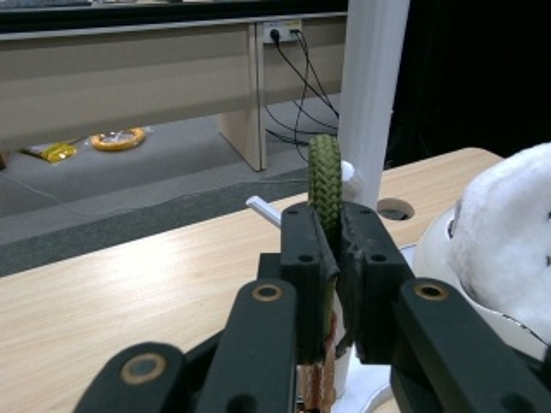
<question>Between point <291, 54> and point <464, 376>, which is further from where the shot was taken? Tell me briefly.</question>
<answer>point <291, 54></answer>
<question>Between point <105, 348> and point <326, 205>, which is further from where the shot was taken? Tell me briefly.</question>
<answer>point <105, 348></answer>
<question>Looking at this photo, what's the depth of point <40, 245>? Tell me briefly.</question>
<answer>1.36 metres from the camera.</answer>
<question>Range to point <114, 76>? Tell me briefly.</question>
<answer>I'd estimate 1.27 metres.</answer>
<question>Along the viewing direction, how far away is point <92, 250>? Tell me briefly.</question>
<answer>Looks like 1.33 metres.</answer>
